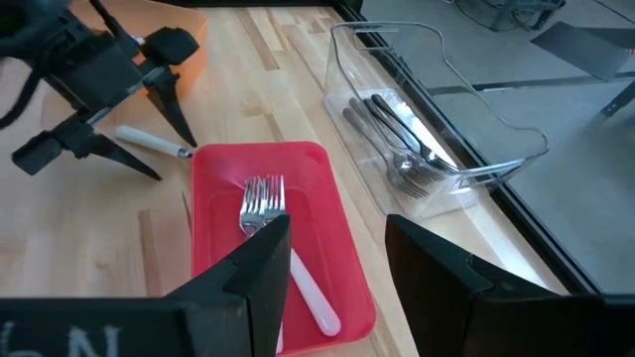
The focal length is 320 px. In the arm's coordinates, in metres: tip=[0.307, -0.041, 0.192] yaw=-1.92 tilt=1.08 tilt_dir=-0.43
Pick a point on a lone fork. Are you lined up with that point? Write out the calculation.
Lone fork: pixel (150, 142)
Where the gripper would land, going straight down: below the picture
Gap right in the picture ≈ -0.172 m
Gap up in the picture ≈ 0.206 m
Picture right, in the arm's axes = (cos(yaw), sin(yaw)) = (cos(-1.92), sin(-1.92)) = (-0.342, -0.940)
Picture up, in the arm's axes = (-sin(yaw), cos(yaw)) = (0.940, -0.342)
Move = gap right * picture right + gap up * picture up = -0.172 * (-0.342, -0.940) + 0.206 * (0.940, -0.342) = (0.252, 0.091) m
New position = tip + move = (0.307, -0.041) + (0.252, 0.091) = (0.559, 0.050) m
Distance to move = sqrt(0.252^2 + 0.091^2) = 0.268 m
Lined up (within 0.02 m)? 0.268 >= 0.02, so no
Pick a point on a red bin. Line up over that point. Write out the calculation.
Red bin: pixel (214, 233)
Where the gripper would land, going straight down: below the picture
Gap right in the picture ≈ -0.082 m
Gap up in the picture ≈ 0.105 m
Picture right, in the arm's axes = (cos(yaw), sin(yaw)) = (cos(-1.92), sin(-1.92)) = (-0.342, -0.940)
Picture up, in the arm's axes = (-sin(yaw), cos(yaw)) = (0.940, -0.342)
Move = gap right * picture right + gap up * picture up = -0.082 * (-0.342, -0.940) + 0.105 * (0.940, -0.342) = (0.127, 0.041) m
New position = tip + move = (0.307, -0.041) + (0.127, 0.041) = (0.434, 0.000) m
Distance to move = sqrt(0.127^2 + 0.041^2) = 0.133 m
Lined up before moving (within 0.02 m)? 0.133 >= 0.02, so no
